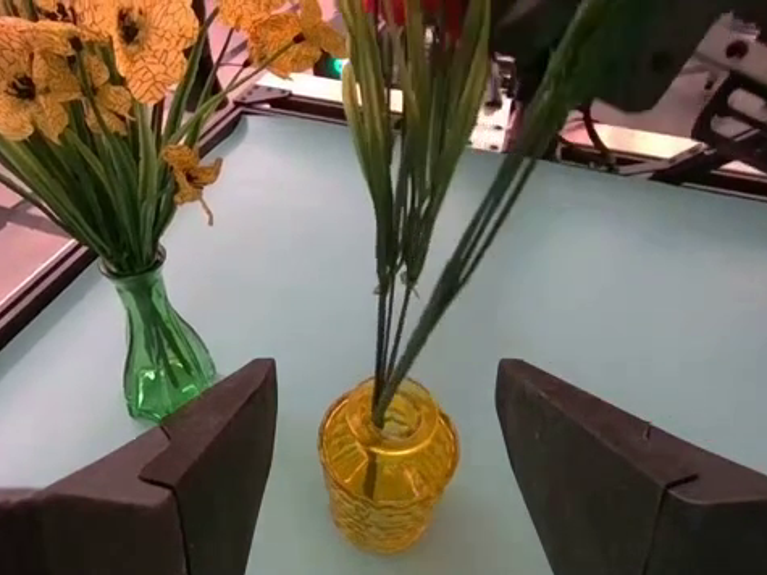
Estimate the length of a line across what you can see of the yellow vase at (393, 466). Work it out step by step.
Actual span ≈ 6.5 cm
Opposite edges: (323, 466), (456, 466)
Span in the image = 456 − 323 = 133 px
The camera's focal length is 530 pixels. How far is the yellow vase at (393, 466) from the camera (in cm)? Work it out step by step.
Distance = focal length × actual span ÷ span in the image = 530 × 6.5 ÷ 133 = 25.9 cm
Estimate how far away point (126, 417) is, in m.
0.359
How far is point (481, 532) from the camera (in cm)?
31.0
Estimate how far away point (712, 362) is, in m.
0.406
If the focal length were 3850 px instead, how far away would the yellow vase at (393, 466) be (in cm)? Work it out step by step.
Distance = focal length × actual span ÷ span in the image = 3850 × 6.5 ÷ 133 = 188.2 cm
